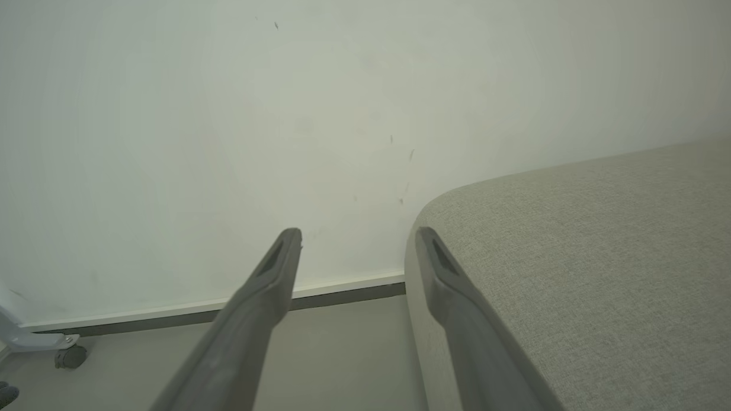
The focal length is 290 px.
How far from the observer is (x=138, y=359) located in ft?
2.21

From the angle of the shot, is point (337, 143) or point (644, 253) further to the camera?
point (337, 143)

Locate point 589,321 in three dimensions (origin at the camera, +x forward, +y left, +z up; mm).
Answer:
(185, -152, -78)

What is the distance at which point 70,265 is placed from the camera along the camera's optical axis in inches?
26.07

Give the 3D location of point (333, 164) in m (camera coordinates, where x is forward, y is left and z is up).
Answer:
(0.549, 0.059, 0.076)

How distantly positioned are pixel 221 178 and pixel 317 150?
7.74 inches

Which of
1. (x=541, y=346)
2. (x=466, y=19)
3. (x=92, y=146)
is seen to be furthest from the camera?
(x=92, y=146)

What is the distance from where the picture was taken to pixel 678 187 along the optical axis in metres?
0.27

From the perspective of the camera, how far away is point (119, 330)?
2.466 ft

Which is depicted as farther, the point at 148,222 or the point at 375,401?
the point at 148,222

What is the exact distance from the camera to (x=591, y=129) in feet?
1.68

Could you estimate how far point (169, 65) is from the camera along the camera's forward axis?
0.48m

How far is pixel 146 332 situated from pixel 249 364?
0.94m

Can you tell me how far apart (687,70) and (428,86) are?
1.419 ft

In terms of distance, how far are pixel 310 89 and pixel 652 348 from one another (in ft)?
1.67

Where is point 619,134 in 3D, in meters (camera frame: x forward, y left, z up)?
(0.512, -0.456, 0.129)

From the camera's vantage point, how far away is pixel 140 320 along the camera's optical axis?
73.5cm

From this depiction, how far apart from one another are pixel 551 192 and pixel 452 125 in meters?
0.23

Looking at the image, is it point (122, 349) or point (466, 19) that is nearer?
point (466, 19)

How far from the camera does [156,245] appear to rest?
635 mm

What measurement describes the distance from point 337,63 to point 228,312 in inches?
18.76

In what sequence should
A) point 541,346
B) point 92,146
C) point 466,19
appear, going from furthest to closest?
point 92,146 → point 466,19 → point 541,346

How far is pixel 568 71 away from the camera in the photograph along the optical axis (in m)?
0.47
